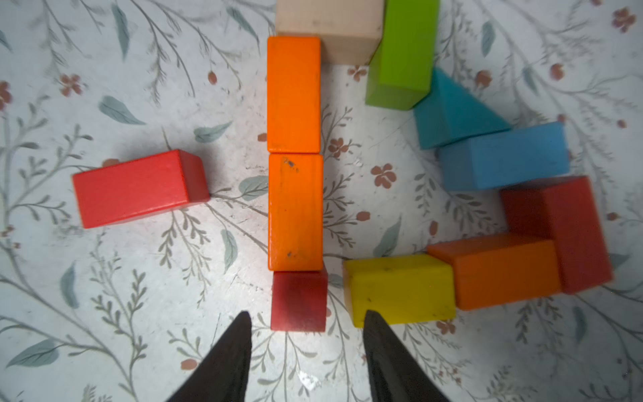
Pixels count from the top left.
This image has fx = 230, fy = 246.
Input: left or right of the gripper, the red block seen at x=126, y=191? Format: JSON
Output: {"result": "left"}
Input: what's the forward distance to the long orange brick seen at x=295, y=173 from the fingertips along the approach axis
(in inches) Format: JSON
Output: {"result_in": 2.0}
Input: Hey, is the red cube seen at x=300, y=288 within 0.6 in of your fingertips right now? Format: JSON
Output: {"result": false}
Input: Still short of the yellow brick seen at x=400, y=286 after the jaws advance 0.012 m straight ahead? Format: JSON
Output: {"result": true}
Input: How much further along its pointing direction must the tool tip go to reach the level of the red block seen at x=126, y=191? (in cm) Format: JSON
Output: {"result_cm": 4.4}
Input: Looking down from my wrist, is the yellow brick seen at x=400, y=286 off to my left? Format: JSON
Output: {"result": false}
